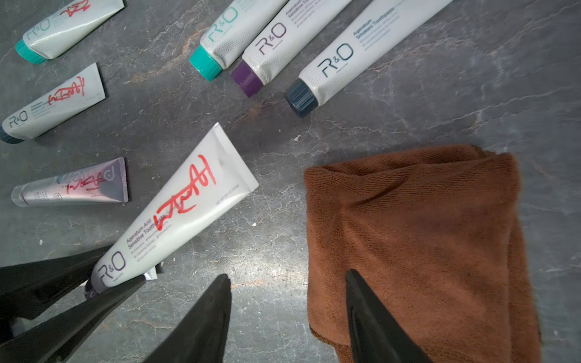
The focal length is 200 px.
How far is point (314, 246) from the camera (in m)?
0.18
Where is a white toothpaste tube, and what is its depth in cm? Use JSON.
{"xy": [390, 19], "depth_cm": 16.4}
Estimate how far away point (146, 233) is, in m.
0.15
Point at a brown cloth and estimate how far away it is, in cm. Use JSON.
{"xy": [412, 218], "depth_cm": 15.5}
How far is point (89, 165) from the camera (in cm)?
27.7
